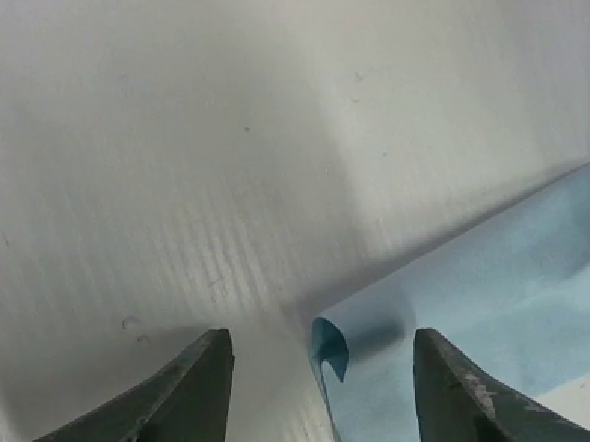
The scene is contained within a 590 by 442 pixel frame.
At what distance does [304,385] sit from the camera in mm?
159

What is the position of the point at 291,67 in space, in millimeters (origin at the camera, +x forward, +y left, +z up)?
(162, 1, 41)

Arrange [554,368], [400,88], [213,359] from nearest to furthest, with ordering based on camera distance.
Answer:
[213,359] → [400,88] → [554,368]

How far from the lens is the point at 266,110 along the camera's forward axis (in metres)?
0.159

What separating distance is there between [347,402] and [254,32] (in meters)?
0.104

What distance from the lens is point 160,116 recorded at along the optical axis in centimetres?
14.7

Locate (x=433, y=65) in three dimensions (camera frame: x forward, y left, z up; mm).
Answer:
(182, -43, 47)

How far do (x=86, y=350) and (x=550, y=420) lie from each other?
102 mm

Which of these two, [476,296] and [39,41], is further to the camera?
[476,296]

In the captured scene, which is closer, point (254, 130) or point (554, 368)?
point (254, 130)

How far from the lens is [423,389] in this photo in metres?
0.126

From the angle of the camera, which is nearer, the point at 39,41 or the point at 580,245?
the point at 39,41

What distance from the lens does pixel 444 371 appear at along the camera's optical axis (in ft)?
0.350

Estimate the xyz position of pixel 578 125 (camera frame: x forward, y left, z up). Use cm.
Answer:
(20.6, -10.1, 3.4)

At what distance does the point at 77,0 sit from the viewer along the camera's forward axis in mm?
141

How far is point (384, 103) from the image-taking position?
0.173m

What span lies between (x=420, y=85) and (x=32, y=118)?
0.351 feet

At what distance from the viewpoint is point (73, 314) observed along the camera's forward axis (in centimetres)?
13.7

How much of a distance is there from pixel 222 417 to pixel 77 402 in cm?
3.6

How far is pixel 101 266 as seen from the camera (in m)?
0.140

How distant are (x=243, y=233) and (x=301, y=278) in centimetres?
2.0

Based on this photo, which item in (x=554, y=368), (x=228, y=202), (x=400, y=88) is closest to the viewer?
(x=228, y=202)

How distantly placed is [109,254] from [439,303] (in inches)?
3.82
